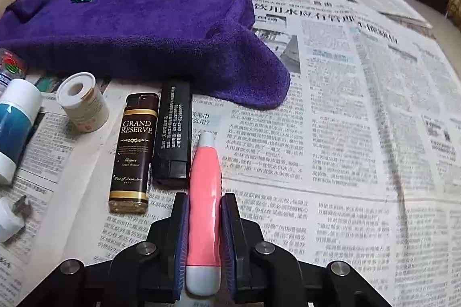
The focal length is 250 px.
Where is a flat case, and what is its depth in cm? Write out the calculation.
Position in the image: (174, 135)
Edge pixels: (155, 133), (191, 136)
Apparent span = sqrt((191 - 155)^2 + (136 - 133)^2) = 36 px
True span ≈ 2.2 cm
Depth = focal length * true span / apparent span = 250 * 2.2 / 36 = 15.3 cm
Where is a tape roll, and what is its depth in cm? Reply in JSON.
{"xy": [84, 103], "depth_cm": 13.8}
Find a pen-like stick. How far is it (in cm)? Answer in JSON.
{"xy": [205, 209], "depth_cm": 11.1}
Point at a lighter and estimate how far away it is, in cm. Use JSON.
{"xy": [134, 153], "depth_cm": 13.7}
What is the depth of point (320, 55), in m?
0.195
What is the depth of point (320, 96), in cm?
16.8
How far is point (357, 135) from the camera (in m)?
0.148
